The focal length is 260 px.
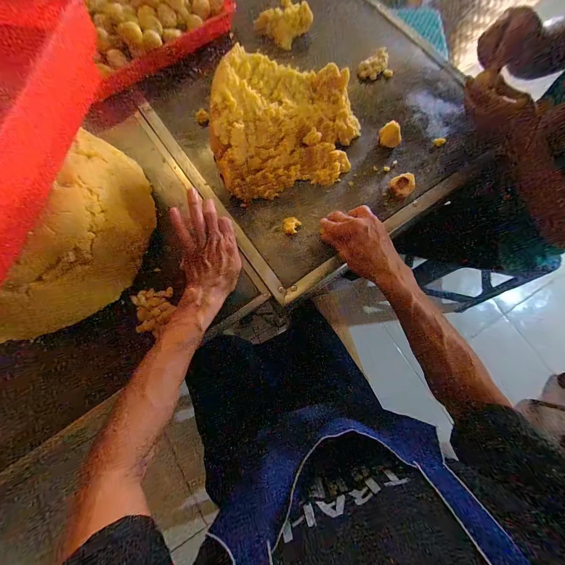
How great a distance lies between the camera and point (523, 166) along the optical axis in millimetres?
623

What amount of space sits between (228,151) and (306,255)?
0.22m

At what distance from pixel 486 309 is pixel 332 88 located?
1.21m

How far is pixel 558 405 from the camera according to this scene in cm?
102.3

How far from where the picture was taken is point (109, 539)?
0.790 feet

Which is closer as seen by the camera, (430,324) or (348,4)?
(430,324)

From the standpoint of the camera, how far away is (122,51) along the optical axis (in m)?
0.51

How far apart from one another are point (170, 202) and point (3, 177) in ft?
0.79

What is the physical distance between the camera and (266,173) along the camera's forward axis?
475mm

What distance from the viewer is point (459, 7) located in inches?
45.95

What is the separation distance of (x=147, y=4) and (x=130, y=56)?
0.11 meters

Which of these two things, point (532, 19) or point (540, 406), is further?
point (540, 406)

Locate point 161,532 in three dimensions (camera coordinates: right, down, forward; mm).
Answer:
(-124, 255, 266)

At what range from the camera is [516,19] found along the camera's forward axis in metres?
0.38

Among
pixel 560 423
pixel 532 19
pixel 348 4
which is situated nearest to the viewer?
pixel 532 19

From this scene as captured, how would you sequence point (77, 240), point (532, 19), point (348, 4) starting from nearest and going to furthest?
point (77, 240), point (532, 19), point (348, 4)

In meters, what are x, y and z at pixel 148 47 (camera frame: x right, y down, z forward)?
(-0.263, -0.460, 0.510)

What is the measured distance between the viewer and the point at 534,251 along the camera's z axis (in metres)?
0.71

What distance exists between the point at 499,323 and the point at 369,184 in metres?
1.12

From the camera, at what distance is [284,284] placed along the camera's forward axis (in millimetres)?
444

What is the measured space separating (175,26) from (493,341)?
1.60 metres

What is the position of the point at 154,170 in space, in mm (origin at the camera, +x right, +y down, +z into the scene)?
(-246, -216, 502)

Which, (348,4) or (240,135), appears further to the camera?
(348,4)
